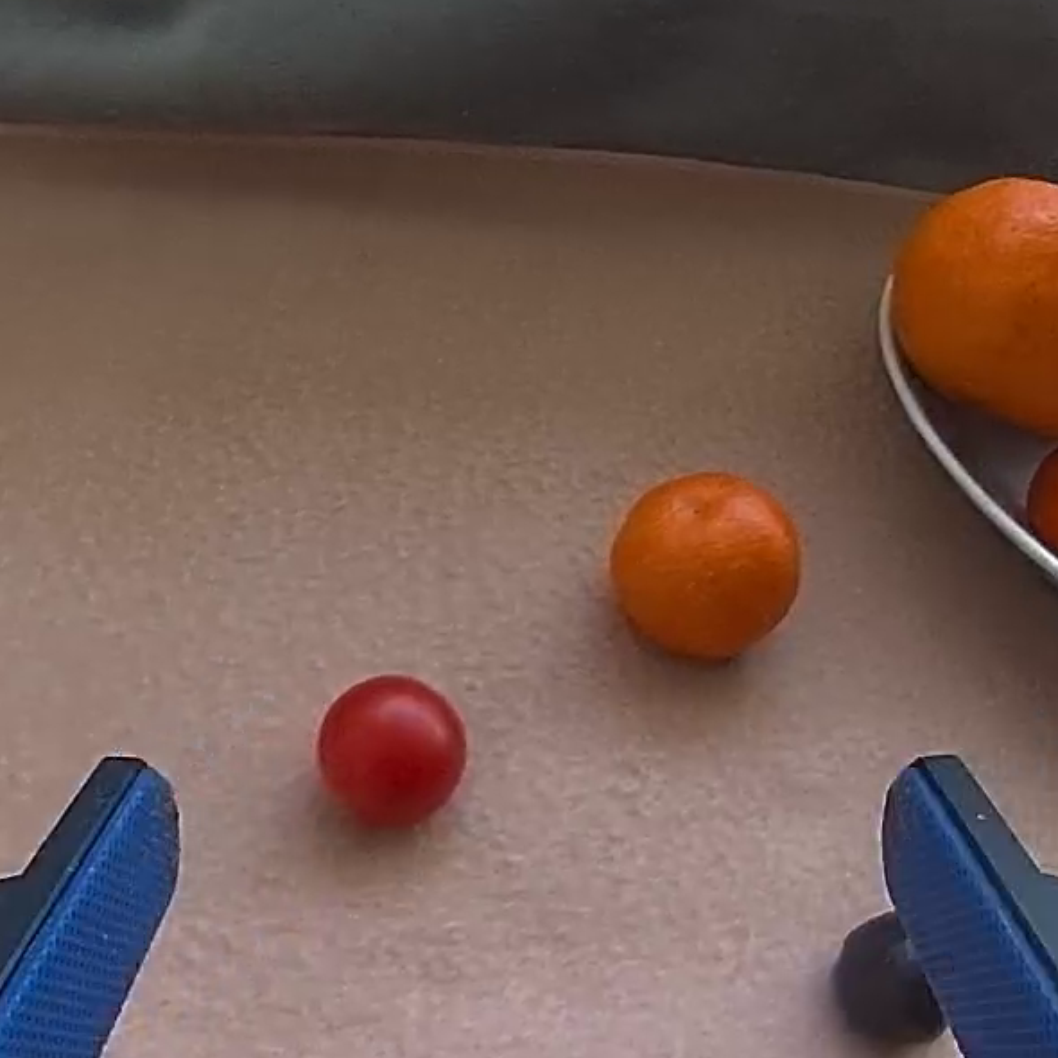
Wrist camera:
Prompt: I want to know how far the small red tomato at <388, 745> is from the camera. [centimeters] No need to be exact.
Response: Somewhere near 17 cm.

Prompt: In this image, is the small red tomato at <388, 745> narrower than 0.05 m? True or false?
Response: True.

